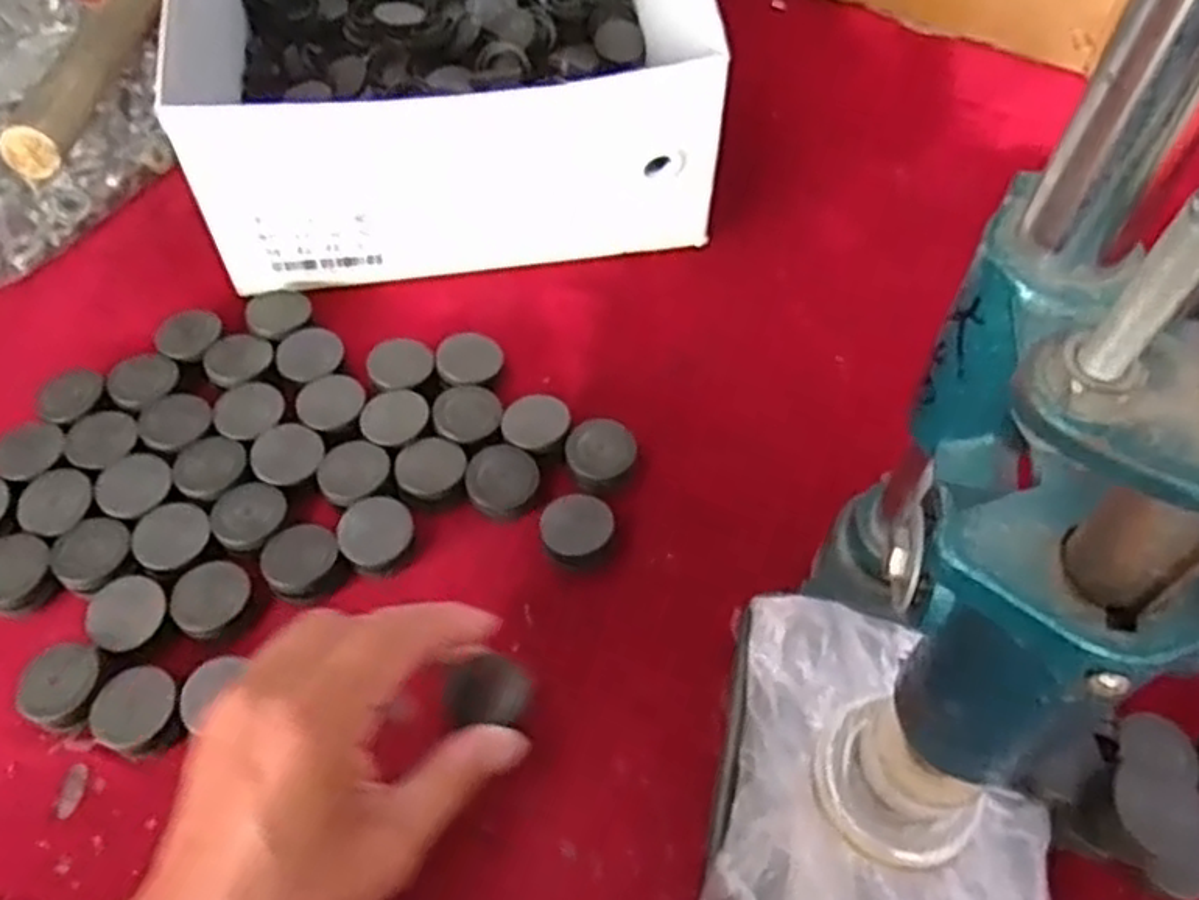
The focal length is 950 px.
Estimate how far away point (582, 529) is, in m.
0.416
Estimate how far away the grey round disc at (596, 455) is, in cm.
45.1
